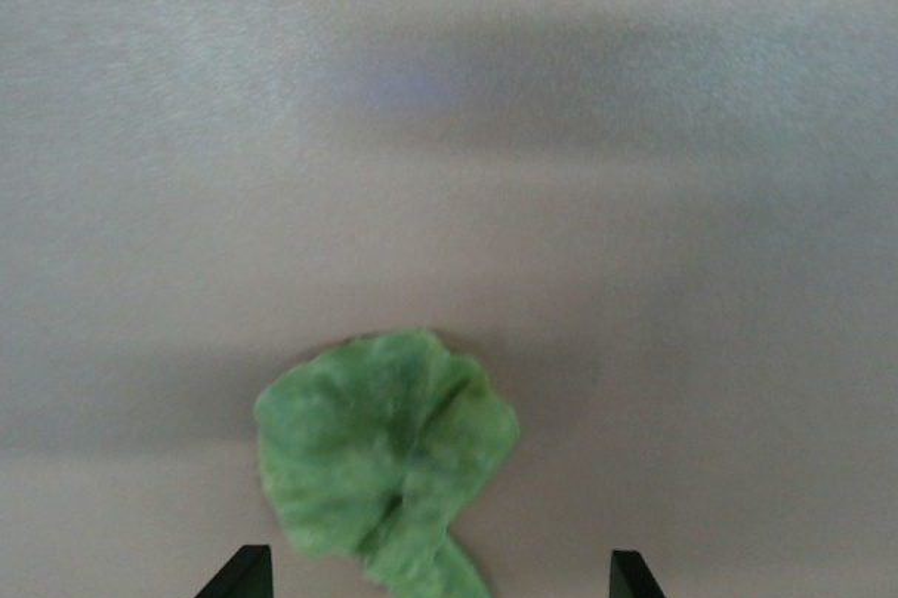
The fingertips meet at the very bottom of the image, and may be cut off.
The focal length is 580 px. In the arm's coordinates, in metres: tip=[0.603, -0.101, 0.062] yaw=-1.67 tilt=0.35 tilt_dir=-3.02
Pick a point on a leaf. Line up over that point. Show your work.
Leaf: pixel (386, 429)
Where the gripper would land: (438, 475)
Offset right in the picture ≈ -0.019 m
Offset up in the picture ≈ 0.015 m
Picture right, in the arm's axes = (cos(yaw), sin(yaw)) = (cos(-1.67), sin(-1.67)) = (-0.099, -0.995)
Picture up, in the arm's axes = (-sin(yaw), cos(yaw)) = (0.995, -0.099)
Move = offset right × picture right + offset up × picture up = -0.019 × (-0.099, -0.995) + 0.015 × (0.995, -0.099) = (0.017, 0.017) m
Target = tip + move = (0.603, -0.101) + (0.017, 0.017) = (0.620, -0.084) m
Length of the move = √(0.017² + 0.017²) = 0.024 m
Lined up already (within 0.02 m)? 0.024 ≥ 0.02, so no
